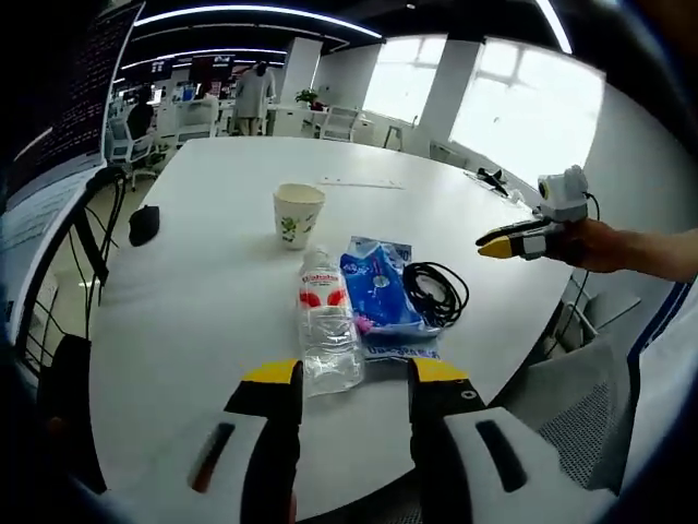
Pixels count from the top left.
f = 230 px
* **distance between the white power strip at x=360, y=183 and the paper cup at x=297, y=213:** 38.2 cm
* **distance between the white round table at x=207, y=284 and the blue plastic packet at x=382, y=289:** 21.9 cm
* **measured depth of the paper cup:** 29.2 cm
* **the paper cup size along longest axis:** 9.9 cm
